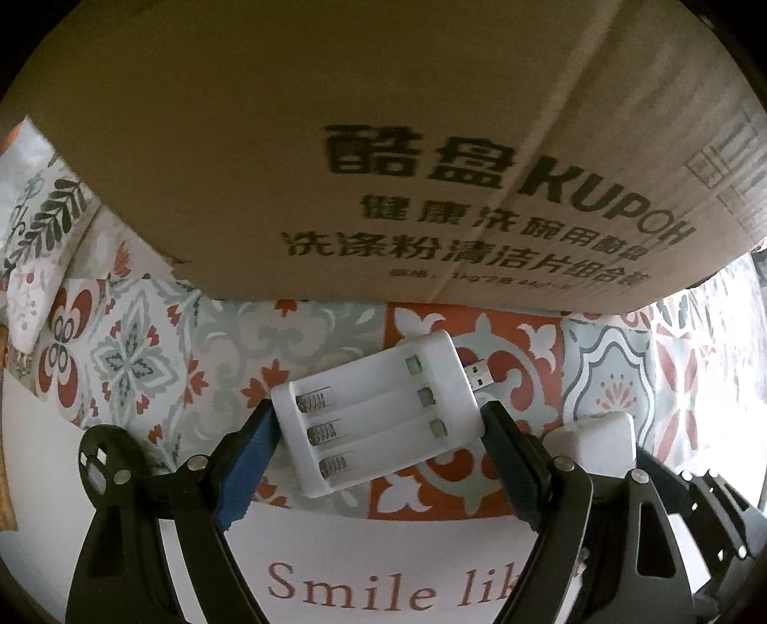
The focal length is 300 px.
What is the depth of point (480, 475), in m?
0.11
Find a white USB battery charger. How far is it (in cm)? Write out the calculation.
Position in the image: (366, 419)
Edges: (369, 355), (408, 466)
Size in pixels = √((408 − 369)² + (466 − 355)²) = 118 px
Real size ≈ 4.6 cm
Distance from the camera = focal length × real size / size in pixels = 300 × 4.6 / 118 = 11.7 cm
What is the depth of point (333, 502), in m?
0.11
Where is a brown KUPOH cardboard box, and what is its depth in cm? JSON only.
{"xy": [555, 154], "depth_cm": 4.0}
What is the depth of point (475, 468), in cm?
11.5
